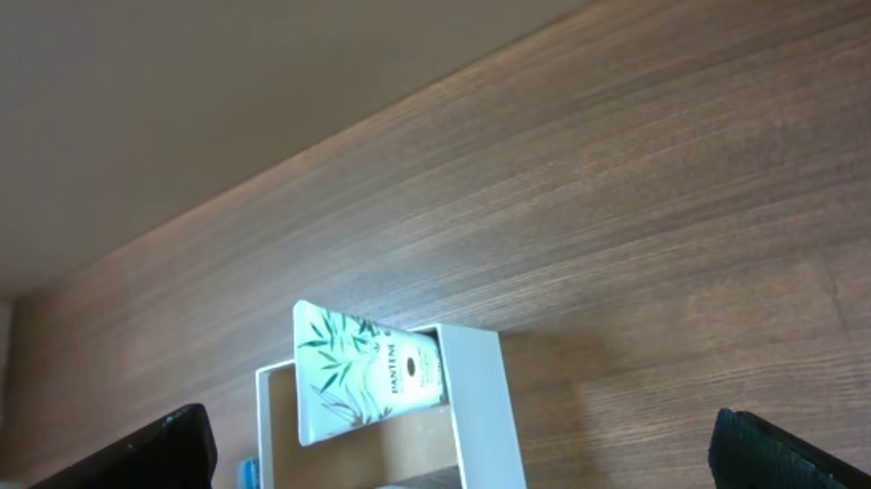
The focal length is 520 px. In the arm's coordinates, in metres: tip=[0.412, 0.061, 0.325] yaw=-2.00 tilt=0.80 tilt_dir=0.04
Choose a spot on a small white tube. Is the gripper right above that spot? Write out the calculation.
Small white tube: at (369, 365)
Spot straight below the gripper: (665, 393)
Offset right in the picture ~ -0.151 m
Offset up in the picture ~ 0.017 m
Picture right, in the arm's axes = (cos(yaw), sin(yaw)) = (cos(-2.00), sin(-2.00)) = (-0.416, -0.909)
Picture up, in the arm's axes = (-sin(yaw), cos(yaw)) = (0.909, -0.416)
Move = offset right * picture right + offset up * picture up = -0.151 * (-0.416, -0.909) + 0.017 * (0.909, -0.416) = (0.078, 0.130) m
Goal = tip + move = (0.412, 0.061) + (0.078, 0.130) = (0.490, 0.191) m
Distance to move = sqrt(0.078**2 + 0.130**2) = 0.152 m
Lined up (within 0.02 m)? 0.152 >= 0.02, so no
